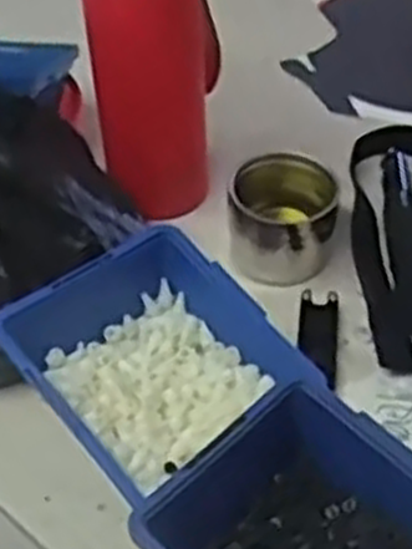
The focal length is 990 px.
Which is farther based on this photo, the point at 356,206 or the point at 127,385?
the point at 356,206

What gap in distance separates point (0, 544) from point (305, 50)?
1.456 feet

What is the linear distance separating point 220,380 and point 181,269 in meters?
0.066

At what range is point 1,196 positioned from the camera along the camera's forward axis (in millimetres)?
527

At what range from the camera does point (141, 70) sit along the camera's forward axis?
56.7 centimetres

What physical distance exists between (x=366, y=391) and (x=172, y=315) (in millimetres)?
117

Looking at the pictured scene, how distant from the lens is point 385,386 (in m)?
0.545

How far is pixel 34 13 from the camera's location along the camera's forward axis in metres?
0.883

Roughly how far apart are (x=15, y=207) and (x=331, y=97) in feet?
0.966

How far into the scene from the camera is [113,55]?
570mm

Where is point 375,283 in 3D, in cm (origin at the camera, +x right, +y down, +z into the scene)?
(10.3, 0.6, 59.9)

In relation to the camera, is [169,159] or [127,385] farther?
[169,159]

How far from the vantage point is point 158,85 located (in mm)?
570

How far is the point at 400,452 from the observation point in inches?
18.00

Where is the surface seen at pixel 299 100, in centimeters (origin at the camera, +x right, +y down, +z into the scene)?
(6.8, -12.4, 73.0)

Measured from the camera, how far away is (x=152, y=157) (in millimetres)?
601

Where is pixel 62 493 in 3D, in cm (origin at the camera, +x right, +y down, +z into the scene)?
(-7.6, 11.5, 51.2)

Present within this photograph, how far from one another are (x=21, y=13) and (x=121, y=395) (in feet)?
1.536

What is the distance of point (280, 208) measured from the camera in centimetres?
60.9

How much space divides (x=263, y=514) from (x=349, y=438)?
5.8cm
